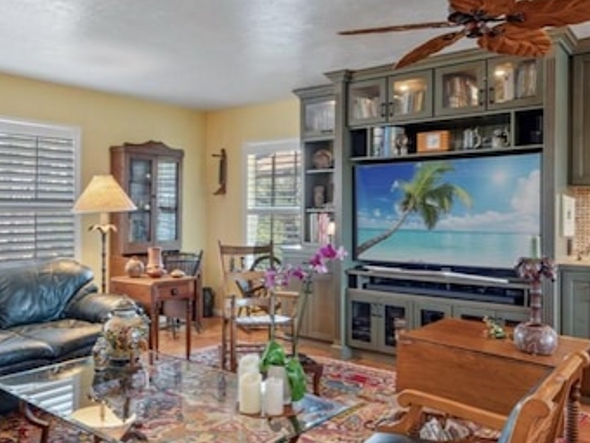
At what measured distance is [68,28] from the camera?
3525mm

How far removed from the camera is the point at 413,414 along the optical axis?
2.05 meters

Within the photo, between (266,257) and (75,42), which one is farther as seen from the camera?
(266,257)

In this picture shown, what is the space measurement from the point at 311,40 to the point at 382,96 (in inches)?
40.6

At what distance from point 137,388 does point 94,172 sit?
11.4 ft

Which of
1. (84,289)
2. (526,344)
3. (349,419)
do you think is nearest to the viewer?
(526,344)

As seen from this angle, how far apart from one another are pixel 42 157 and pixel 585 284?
4.75 metres

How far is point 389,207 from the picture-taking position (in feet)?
15.7

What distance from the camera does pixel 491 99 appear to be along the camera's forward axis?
4.19 metres

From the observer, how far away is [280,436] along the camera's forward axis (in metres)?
2.03

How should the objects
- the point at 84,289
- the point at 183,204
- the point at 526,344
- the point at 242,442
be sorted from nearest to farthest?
the point at 242,442 < the point at 526,344 < the point at 84,289 < the point at 183,204

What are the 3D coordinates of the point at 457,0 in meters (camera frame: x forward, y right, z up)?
(2.54, 0.74, 1.02)

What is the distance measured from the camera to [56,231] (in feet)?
16.8

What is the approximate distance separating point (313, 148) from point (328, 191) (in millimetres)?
472

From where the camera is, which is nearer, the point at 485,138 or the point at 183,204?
the point at 485,138

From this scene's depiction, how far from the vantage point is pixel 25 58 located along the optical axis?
4190mm

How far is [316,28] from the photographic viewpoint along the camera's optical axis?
369cm

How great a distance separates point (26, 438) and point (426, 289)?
318 cm

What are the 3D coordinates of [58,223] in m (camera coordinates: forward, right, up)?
(5.14, -2.40, -0.02)

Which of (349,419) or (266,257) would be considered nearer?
(349,419)

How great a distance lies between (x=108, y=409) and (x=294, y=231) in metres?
3.99

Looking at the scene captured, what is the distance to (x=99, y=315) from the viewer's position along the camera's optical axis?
386 cm

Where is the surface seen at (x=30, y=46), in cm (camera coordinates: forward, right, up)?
(387, -203, 134)
